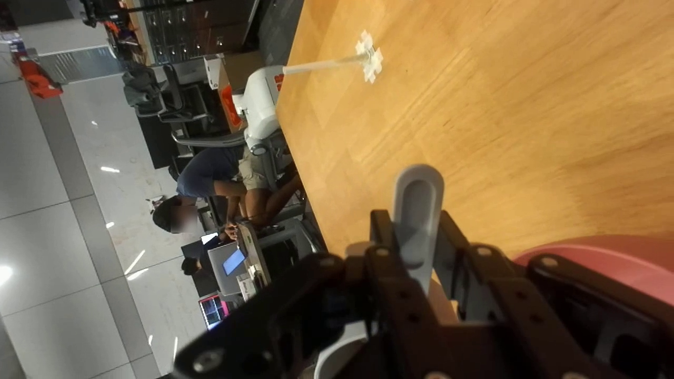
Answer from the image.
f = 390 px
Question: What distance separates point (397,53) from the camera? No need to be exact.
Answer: 14 in

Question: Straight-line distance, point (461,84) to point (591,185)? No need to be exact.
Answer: 5 in

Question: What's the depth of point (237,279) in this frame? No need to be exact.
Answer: 121 in

